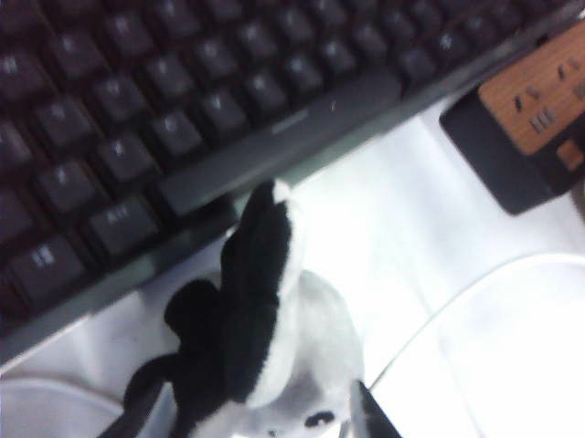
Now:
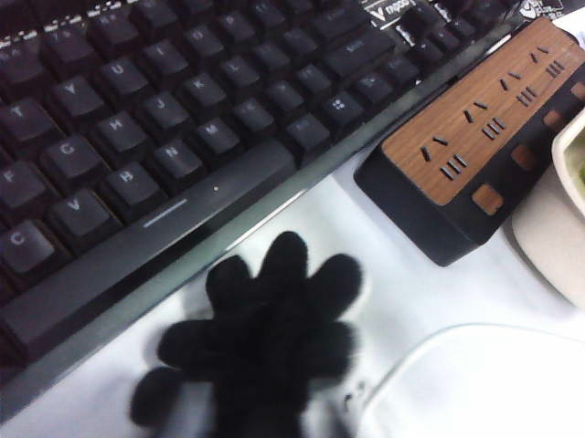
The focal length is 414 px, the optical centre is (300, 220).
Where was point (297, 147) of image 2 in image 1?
[405, 78]
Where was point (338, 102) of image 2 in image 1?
[446, 39]
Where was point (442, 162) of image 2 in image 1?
[532, 115]
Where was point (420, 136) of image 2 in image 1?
[514, 86]
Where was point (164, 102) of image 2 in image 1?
[292, 18]
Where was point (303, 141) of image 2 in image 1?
[410, 73]
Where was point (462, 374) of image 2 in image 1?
[519, 314]
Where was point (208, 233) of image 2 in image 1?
[319, 148]
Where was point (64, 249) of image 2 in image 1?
[204, 142]
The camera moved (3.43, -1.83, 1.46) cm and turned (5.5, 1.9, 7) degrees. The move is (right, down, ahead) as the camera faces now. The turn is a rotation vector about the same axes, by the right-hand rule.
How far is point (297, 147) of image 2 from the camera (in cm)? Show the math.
Match in image 1: (405, 78)
Lens distortion: small
Corrected for the turn = (405, 78) rotated by (-5.5, -1.9, -7) degrees = (373, 112)
Disparity in x = 373 − 297 = 76 px
Pixels from centre = 373 − 300 = 73 px
Depth = (focal length × move right − pixels from centre × move ahead) ÷ disparity = (414 × 3.43 − 73 × 1.46) ÷ 76 = (1420.02 − 106.58) ÷ 76 = 1313.44 ÷ 76 = 17.3 cm
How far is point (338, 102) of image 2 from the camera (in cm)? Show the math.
Match in image 1: (446, 39)
Lens distortion: small
Corrected for the turn = (446, 39) rotated by (-5.5, -1.9, -7) degrees = (406, 71)
Disparity in x = 406 − 338 = 68 px
Pixels from centre = 406 − 300 = 106 px
Depth = (focal length × move right − pixels from centre × move ahead) ÷ disparity = (414 × 3.43 − 106 × 1.46) ÷ 68 = (1420.02 − 154.76) ÷ 68 = 1265.26 ÷ 68 = 18.6 cm
